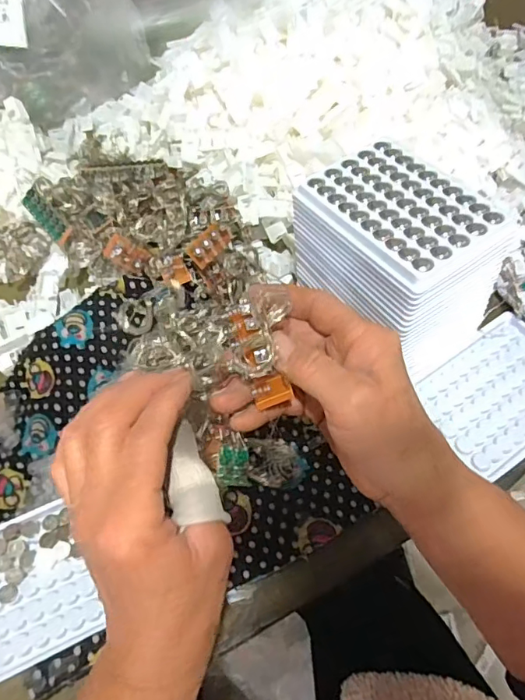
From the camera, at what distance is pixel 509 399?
0.390 m

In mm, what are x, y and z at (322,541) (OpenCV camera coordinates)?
(40, 130, 342)

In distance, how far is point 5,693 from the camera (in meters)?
0.310

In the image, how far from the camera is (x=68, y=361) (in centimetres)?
40.6

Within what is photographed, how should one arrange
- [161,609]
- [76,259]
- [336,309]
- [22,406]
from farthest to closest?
[76,259] > [22,406] > [336,309] > [161,609]

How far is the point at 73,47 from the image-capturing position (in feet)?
1.987

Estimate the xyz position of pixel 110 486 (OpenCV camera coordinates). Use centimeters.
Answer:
(-6.8, 6.1, 22.7)

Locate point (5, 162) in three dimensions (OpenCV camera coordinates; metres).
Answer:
(-0.270, -0.196, 0.528)

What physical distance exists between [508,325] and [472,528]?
9.15 inches

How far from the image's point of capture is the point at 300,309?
291 millimetres

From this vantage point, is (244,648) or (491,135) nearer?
(491,135)

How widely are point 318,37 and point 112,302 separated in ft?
1.071

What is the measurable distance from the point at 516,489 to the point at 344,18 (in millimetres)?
918

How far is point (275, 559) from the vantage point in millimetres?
339

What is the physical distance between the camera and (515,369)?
40.3cm

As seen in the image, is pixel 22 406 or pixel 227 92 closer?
pixel 22 406

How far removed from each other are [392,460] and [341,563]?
0.436 feet

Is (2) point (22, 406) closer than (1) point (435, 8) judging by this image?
Yes

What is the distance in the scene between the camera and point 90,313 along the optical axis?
423mm

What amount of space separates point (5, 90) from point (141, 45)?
0.192 metres

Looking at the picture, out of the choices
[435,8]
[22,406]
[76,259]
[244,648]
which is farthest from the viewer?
[244,648]

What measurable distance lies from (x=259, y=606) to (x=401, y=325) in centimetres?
20.7

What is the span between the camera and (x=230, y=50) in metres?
0.500
